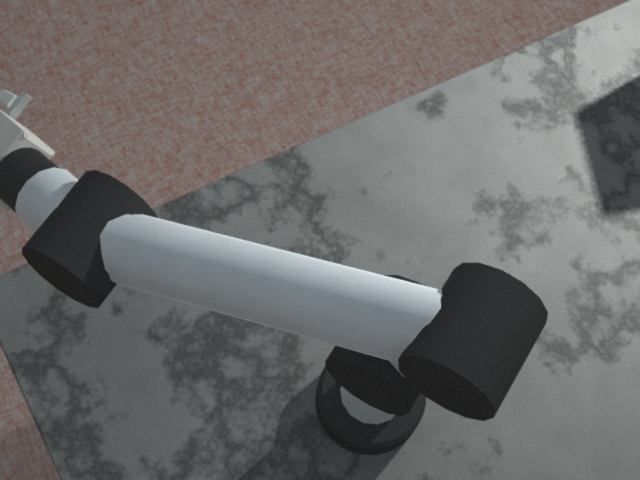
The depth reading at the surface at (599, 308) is 41.7 inches.
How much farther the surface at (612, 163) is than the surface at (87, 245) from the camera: 12.2 inches.
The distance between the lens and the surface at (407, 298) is 29.5 inches.
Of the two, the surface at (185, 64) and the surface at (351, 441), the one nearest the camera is the surface at (351, 441).
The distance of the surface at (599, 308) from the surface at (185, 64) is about 53.7 inches.
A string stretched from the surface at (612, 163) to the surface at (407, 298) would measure 18.7 inches.
